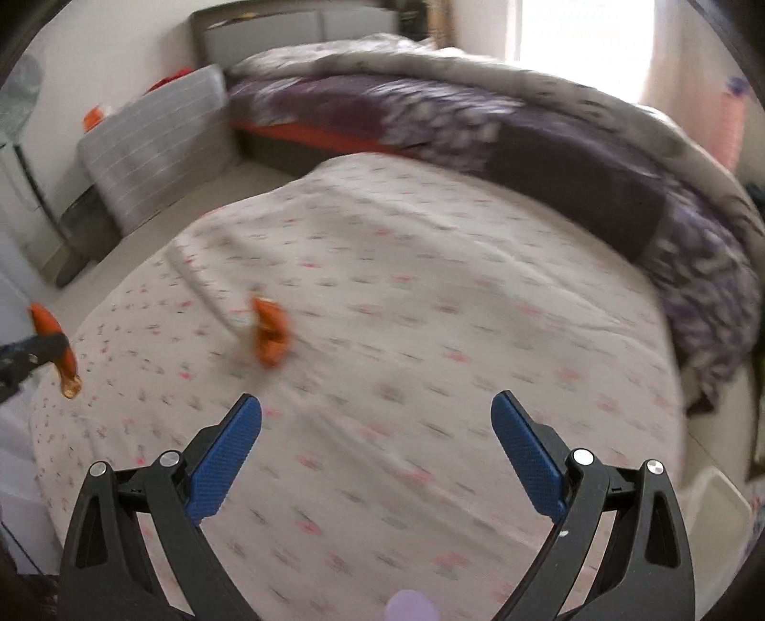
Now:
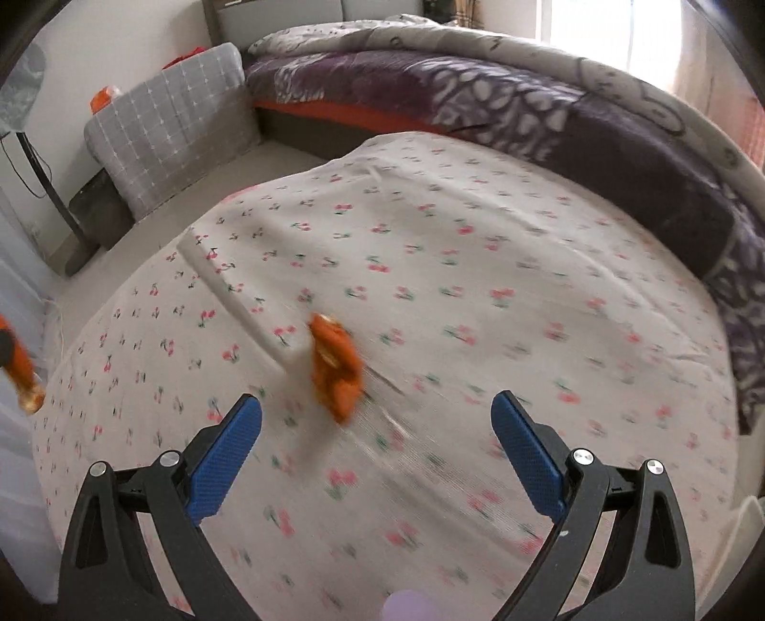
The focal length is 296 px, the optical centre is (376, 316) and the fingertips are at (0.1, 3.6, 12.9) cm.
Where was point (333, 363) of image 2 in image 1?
[268, 329]
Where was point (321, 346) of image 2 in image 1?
[261, 318]
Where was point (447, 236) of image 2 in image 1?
[367, 238]
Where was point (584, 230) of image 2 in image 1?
[495, 226]
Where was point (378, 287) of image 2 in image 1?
[308, 278]
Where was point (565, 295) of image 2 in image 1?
[461, 277]
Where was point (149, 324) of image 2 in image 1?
[140, 314]
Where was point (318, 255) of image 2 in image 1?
[268, 257]
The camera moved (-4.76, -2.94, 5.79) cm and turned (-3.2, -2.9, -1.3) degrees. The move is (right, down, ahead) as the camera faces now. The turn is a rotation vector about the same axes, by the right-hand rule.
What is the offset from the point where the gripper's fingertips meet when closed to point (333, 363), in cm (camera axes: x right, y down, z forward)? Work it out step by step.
In image 1: (268, 329)
Lens distortion: small
With the camera's turn undone = (268, 329) rotated by (3.2, 2.9, 1.3) degrees = (285, 310)
Parallax in y = 310 − 363 = -53 px
Pixels from centre = 310 − 316 = -6 px
Depth = (focal length × move down − pixels from centre × move ahead) ÷ parallax = (296 × (-2.94) − (-6) × 5.79) ÷ (-53) = (-870.24 − (-34.74)) ÷ (-53) = -835.5 ÷ (-53) = 15.8 cm
Right of the camera = (x − centre x) × depth ÷ focal length = (333 − 376) × 15.8 ÷ 296 = -2.3 cm
Down from the camera = (y − centre y) × depth ÷ focal length = (363 − 316) × 15.8 ÷ 296 = 2.5 cm
Offset = (right, down, depth) − fingertips = (-2.3, 2.5, 15.8) − (0.1, 3.6, 12.9) = (-2.4, -1.1, 2.9) cm
Would closing now pinch that exact spot? no
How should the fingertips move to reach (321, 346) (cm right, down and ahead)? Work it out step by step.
In image 1: (261, 318)
Lens distortion: small
With the camera's turn undone = (261, 318) rotated by (3.2, 2.9, 1.3) degrees = (278, 299)
Parallax in y = 299 − 346 = -47 px
Pixels from centre = 299 − 316 = -17 px
Depth = (focal length × move down − pixels from centre × move ahead) ÷ parallax = (296 × (-2.94) − (-17) × 5.79) ÷ (-47) = (-870.24 − (-98.43)) ÷ (-47) = -771.81 ÷ (-47) = 16.4 cm
Right of the camera = (x − centre x) × depth ÷ focal length = (321 − 376) × 16.4 ÷ 296 = -3.0 cm
Down from the camera = (y − centre y) × depth ÷ focal length = (346 − 316) × 16.4 ÷ 296 = 1.7 cm
Offset = (right, down, depth) − fingertips = (-3.0, 1.7, 16.4) − (0.1, 3.6, 12.9) = (-3.1, -1.9, 3.5) cm
Would closing now pinch that exact spot? no
